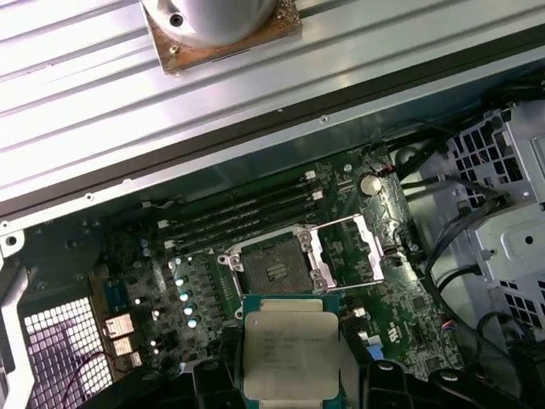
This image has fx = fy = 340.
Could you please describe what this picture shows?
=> A black gripper holds a computer processor above an open metal case with a green motherboard inside.
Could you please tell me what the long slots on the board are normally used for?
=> Holding memory modules
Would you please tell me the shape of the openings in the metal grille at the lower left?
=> The openings look roughly square.
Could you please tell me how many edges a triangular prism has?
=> A triangular prism has nine edges.
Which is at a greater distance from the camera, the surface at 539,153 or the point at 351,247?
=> The point at 351,247 is further away.
